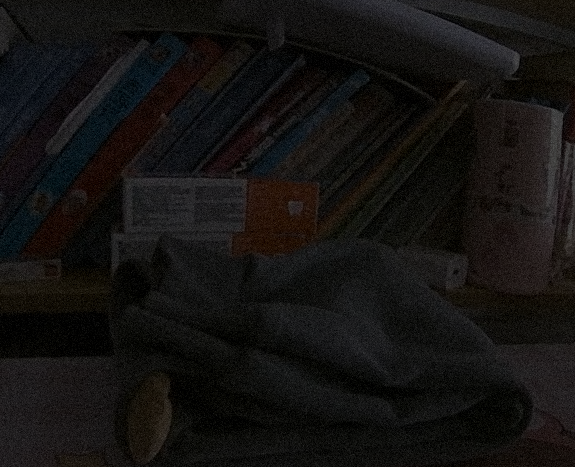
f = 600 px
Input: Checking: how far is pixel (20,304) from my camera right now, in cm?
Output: 39.4
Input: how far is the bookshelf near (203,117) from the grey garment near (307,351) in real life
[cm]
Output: 27.3
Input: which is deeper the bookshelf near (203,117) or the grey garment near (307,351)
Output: bookshelf
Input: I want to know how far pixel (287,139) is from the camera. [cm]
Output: 49.6
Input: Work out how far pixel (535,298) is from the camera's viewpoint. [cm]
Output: 50.8
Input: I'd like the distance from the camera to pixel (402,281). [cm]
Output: 35.6
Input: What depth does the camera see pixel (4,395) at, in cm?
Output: 32.1
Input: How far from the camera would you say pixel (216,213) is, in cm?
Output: 43.7
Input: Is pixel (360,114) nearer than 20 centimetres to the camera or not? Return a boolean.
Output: False
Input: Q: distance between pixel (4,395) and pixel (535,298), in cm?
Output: 43.4
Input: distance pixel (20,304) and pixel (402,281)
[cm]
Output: 25.9
